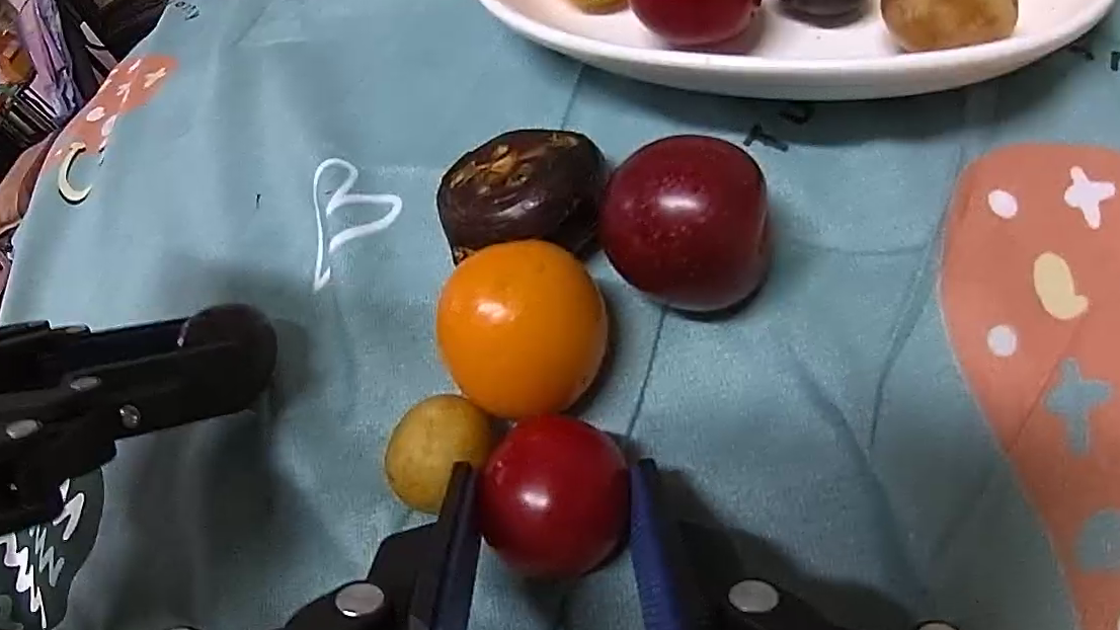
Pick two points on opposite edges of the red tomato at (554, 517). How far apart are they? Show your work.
True span ≈ 3.2 cm
Opposite edges: (554, 414), (554, 578)
Span in pixels = 578 − 414 = 164 px
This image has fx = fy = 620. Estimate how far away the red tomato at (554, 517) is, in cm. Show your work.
Depth = focal length × true span / span in pixels = 620 × 3.2 / 164 = 12.1 cm
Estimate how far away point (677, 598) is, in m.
0.080
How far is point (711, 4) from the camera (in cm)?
15.0
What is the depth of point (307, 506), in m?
0.153
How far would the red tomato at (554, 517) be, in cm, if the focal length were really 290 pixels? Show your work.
Depth = focal length × true span / span in pixels = 290 × 3.2 / 164 = 5.7 cm
